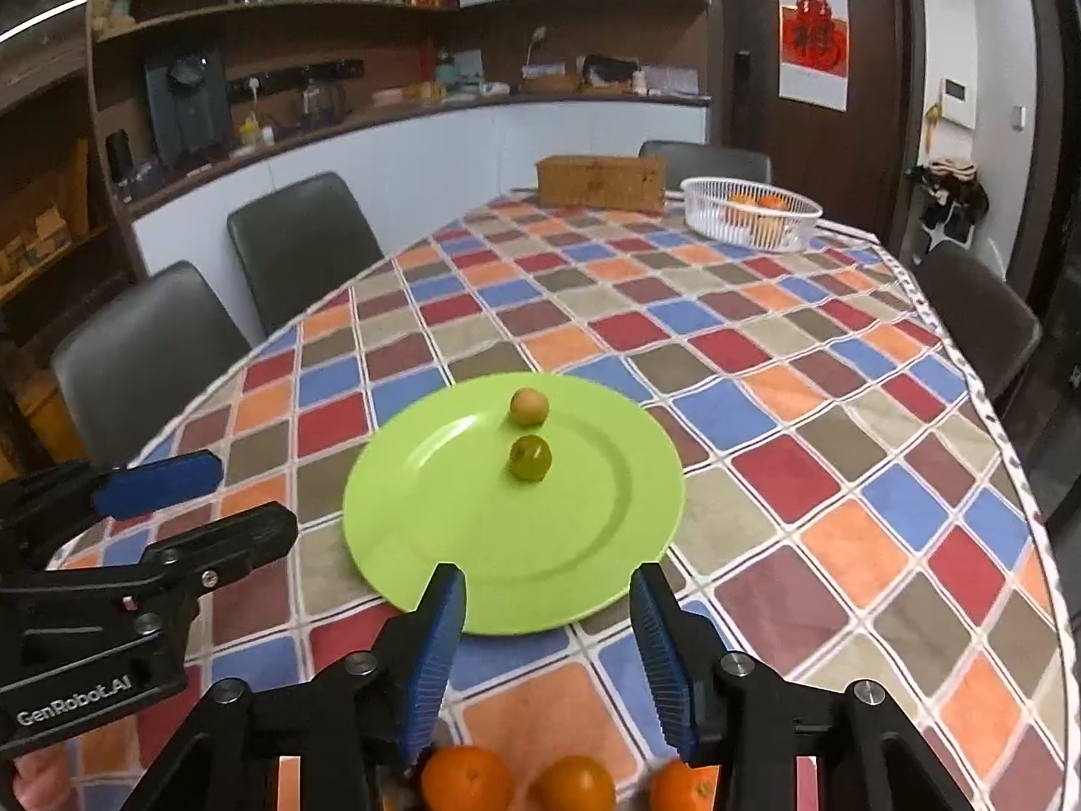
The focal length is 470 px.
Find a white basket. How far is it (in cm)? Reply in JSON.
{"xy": [736, 223], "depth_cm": 65.6}
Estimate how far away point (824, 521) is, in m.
0.275
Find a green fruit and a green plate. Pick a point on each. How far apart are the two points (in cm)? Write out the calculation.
Green fruit: pixel (530, 462), depth ~ 30.0 cm
Green plate: pixel (550, 550), depth ~ 27.0 cm
Offset in the image plane ~ 5.3 cm
Depth offset = 30.0 - 27.0 = 3.0 cm
Total distance = sqrt(offset in the image plane**2 + depth offset**2) = sqrt(5.3**2 + 3.0**2) = 6.1 cm
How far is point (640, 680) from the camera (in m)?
0.212
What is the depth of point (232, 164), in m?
0.739
